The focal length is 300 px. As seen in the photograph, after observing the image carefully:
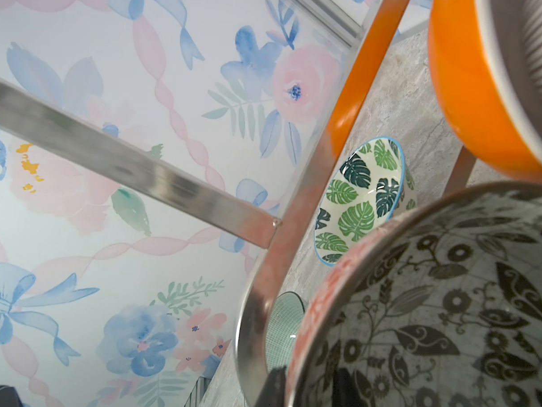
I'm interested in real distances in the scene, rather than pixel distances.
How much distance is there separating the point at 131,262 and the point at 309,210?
1.781ft

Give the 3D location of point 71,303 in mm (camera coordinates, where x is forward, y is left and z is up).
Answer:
(578, 348, -167)

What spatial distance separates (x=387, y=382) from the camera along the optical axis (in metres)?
0.106

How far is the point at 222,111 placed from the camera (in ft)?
1.871

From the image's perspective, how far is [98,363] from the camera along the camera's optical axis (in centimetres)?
61.4

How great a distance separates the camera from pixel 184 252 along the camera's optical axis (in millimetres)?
602

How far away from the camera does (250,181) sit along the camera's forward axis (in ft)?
1.981

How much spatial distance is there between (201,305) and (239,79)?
16.57 inches

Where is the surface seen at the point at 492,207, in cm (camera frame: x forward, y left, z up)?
(8.1, -6.6, -0.1)

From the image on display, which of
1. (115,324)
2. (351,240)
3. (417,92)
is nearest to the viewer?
(351,240)

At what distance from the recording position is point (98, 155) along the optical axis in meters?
0.102

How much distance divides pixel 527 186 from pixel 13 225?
660 millimetres

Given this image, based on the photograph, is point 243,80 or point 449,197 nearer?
point 449,197

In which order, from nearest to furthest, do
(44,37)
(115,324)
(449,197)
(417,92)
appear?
(449,197) → (417,92) → (44,37) → (115,324)

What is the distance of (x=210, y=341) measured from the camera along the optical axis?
25.69 inches

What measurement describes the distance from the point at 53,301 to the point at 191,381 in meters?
0.303

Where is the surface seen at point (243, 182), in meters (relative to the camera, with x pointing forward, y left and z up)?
(0.602, 0.051, 0.039)

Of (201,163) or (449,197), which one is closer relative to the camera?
(449,197)

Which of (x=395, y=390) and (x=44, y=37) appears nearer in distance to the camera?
(x=395, y=390)

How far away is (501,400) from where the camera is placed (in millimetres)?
103

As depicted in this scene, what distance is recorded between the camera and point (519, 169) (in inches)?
3.36

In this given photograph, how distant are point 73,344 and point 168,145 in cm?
38.6
